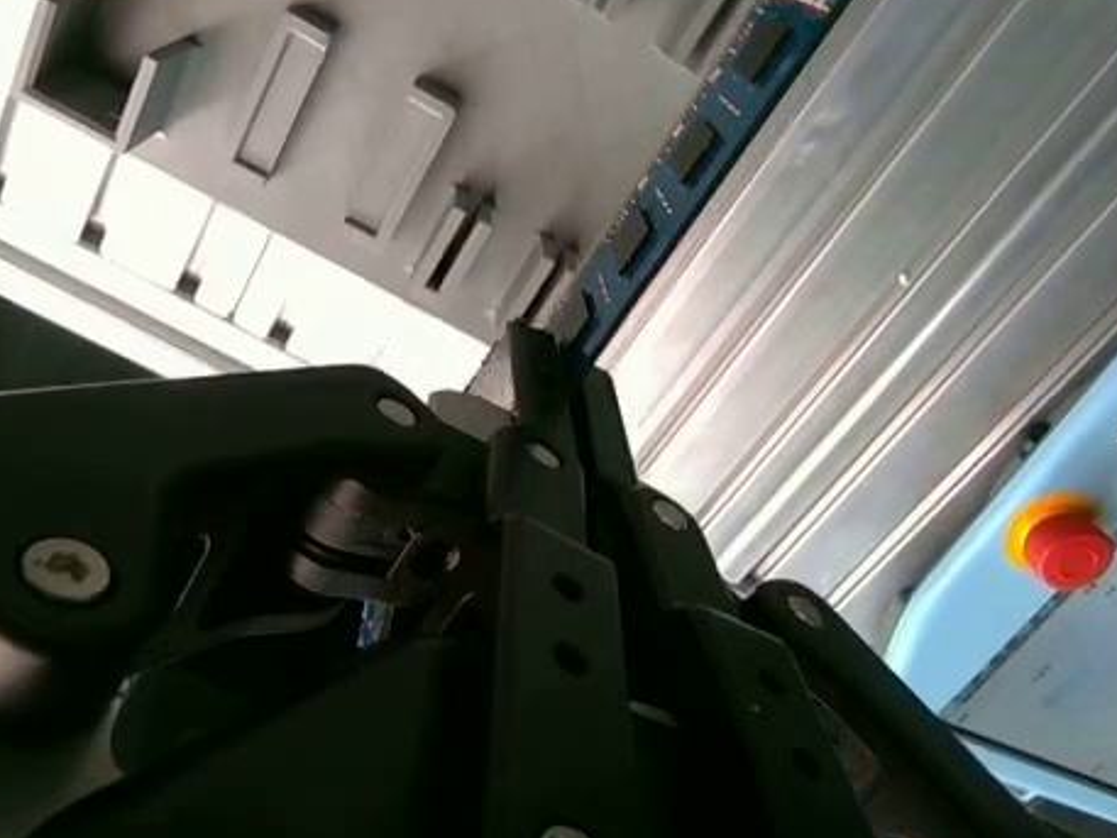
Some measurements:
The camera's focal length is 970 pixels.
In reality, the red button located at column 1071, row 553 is 28 mm wide.
